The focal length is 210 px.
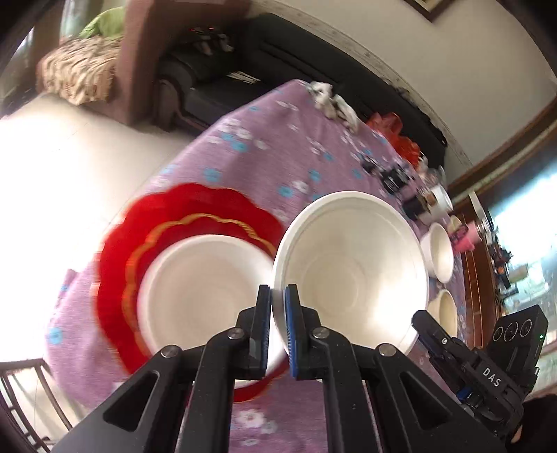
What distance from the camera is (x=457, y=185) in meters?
1.324

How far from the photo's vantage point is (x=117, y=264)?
0.456 feet

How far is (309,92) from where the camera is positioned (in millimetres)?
529

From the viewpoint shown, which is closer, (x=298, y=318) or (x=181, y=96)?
(x=298, y=318)

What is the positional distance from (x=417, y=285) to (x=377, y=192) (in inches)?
13.63

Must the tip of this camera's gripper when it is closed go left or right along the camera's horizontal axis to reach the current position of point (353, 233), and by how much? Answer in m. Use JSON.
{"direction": "right", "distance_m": 0.067}

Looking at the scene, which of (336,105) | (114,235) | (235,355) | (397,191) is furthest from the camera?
(336,105)

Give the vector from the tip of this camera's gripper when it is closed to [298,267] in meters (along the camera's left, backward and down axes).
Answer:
(-0.017, -0.036, -0.009)

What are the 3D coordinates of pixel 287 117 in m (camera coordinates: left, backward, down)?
(-0.020, -0.411, -0.252)

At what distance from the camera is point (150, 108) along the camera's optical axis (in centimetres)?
105.0

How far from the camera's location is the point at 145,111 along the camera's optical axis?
40.56 inches

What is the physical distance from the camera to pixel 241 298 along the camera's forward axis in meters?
0.182

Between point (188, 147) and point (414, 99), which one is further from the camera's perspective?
point (414, 99)

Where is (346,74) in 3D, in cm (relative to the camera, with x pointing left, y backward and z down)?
(-46.2, -108.5, -107.1)

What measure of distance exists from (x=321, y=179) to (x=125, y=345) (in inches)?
14.60

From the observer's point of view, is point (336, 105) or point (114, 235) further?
point (336, 105)

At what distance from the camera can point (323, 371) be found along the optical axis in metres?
0.067

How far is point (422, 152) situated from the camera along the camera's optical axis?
4.120ft

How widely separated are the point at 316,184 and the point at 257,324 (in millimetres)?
308

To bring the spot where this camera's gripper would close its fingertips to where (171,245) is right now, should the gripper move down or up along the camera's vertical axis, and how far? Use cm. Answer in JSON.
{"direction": "up", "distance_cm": 2.5}

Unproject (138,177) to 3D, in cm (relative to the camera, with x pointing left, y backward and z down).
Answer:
(75.9, -95.7, -31.1)

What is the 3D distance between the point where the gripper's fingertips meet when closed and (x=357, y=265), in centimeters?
9.4

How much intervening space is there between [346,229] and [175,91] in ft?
4.148

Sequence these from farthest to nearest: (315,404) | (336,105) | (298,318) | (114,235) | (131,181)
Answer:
1. (131,181)
2. (336,105)
3. (315,404)
4. (114,235)
5. (298,318)

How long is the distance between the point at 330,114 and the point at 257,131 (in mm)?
297

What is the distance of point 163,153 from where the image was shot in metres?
1.080

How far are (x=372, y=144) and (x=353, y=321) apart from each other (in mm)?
584
